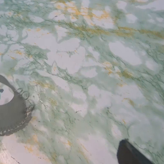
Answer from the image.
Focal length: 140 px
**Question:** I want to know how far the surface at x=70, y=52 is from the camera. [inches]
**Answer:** 15.0 inches

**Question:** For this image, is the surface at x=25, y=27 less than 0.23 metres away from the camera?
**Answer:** no

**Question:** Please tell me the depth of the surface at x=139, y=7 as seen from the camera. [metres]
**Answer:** 0.426 metres

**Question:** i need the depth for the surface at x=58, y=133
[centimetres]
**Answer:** 31.1 centimetres

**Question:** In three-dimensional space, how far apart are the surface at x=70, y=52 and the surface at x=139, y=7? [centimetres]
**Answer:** 22.8 centimetres

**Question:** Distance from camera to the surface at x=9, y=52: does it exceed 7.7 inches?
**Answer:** yes

